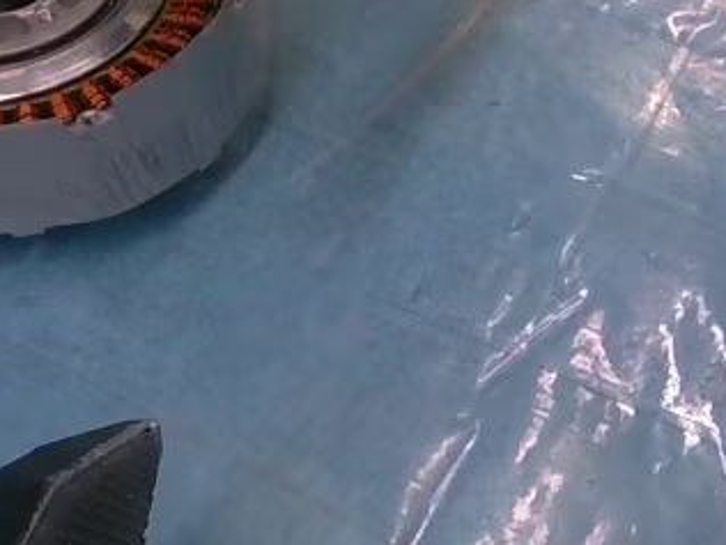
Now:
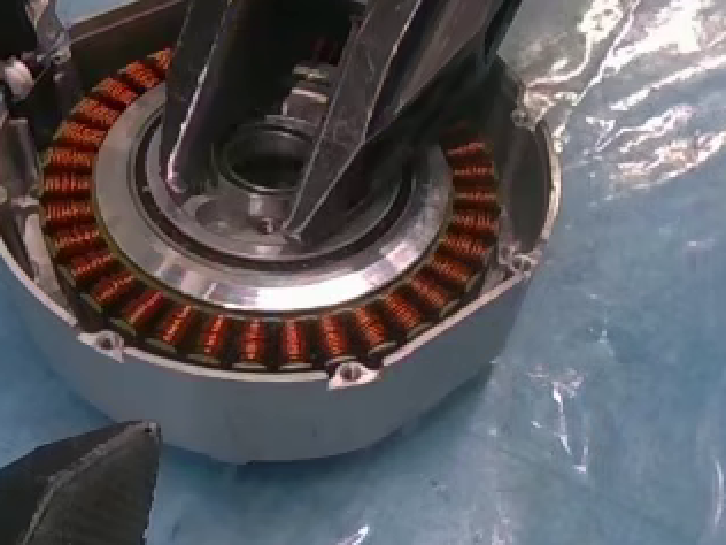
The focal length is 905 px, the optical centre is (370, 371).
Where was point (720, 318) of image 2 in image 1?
out of view
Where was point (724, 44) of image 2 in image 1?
out of view
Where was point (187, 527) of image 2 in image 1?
[423, 293]
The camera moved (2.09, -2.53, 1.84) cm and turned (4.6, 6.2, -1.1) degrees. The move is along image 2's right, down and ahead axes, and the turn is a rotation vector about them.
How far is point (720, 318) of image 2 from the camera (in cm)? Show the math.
In image 1: out of view, so can't triangulate
Estimated depth ≈ 17.5 cm
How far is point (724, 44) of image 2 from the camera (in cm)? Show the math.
In image 1: out of view, so can't triangulate
Estimated depth ≈ 22.6 cm
